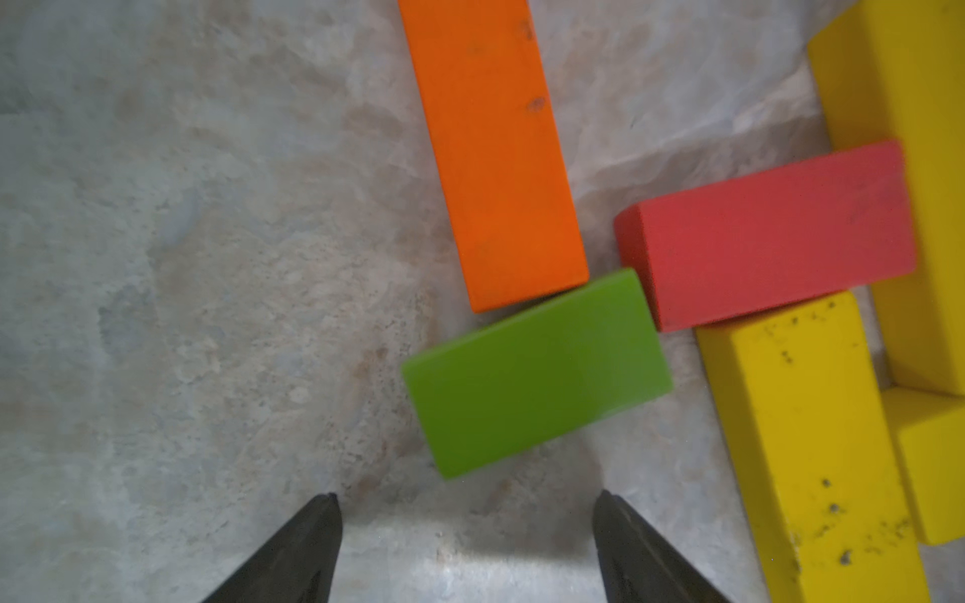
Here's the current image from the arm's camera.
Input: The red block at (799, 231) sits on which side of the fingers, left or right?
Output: Right
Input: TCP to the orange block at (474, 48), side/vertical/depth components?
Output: Right by 0.1 centimetres, up by 10.4 centimetres and forward by 3.1 centimetres
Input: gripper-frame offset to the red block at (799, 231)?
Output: Right by 7.5 centimetres, up by 7.0 centimetres and forward by 1.4 centimetres
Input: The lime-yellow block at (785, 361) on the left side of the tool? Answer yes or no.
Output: No
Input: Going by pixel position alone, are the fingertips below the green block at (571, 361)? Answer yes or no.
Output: Yes
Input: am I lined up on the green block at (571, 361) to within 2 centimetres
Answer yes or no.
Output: No
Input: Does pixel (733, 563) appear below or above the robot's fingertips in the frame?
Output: Below
